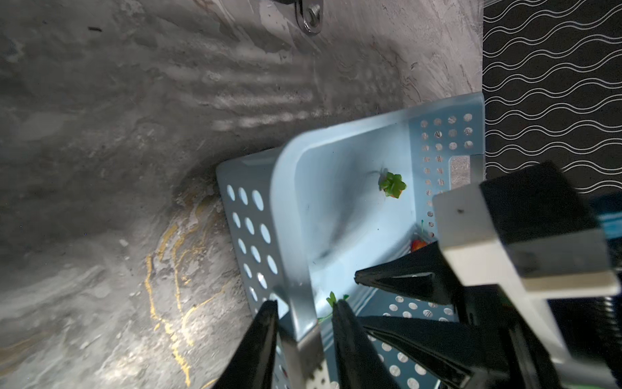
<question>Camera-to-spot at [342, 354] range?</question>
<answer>77 millimeters</answer>
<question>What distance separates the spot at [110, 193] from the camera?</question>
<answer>107 millimeters</answer>
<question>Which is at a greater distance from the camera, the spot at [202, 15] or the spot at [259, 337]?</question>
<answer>The spot at [202, 15]</answer>
